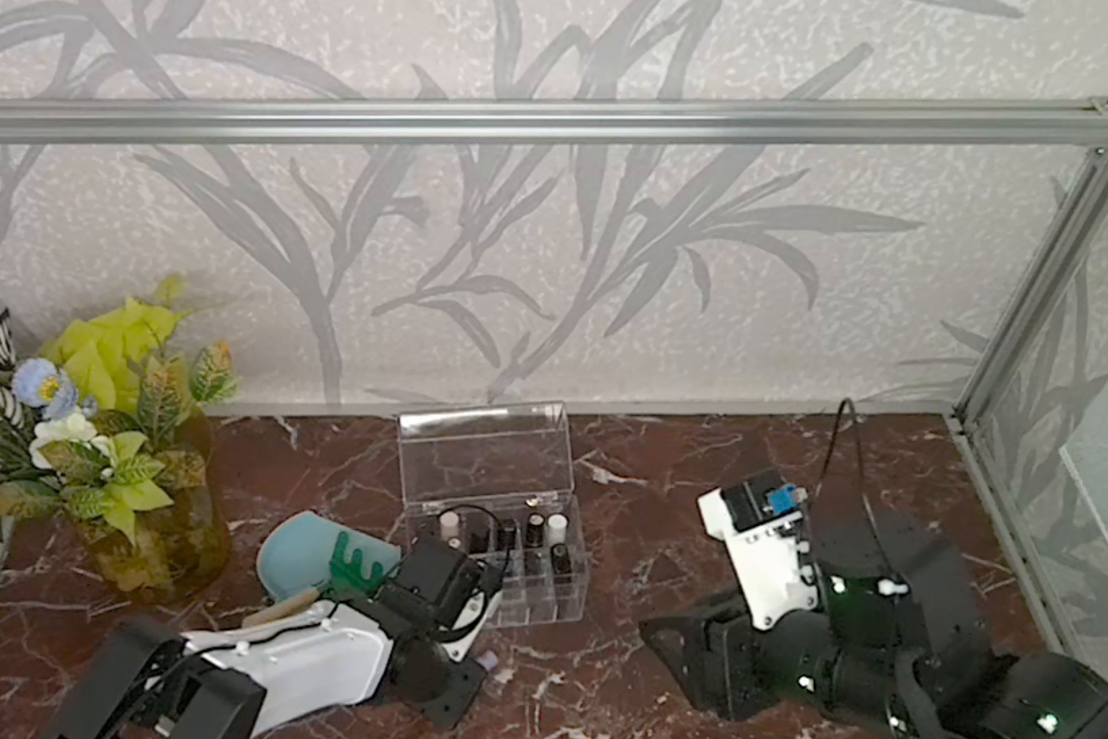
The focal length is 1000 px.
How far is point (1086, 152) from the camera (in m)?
1.004
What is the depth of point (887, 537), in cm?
52.5
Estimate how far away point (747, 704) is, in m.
0.618
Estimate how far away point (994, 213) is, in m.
1.070
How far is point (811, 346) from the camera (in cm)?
121.6
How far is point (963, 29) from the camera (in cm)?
92.4
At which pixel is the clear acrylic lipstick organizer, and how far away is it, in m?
(510, 464), 1.183 m
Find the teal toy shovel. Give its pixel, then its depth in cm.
(299, 551), 109.0 cm
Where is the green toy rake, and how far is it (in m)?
(347, 570), 1.069 m
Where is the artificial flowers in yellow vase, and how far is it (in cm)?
(101, 427), 89.8 cm
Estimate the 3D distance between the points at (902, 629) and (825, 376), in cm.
80.1
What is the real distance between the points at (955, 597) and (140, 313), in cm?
72.6
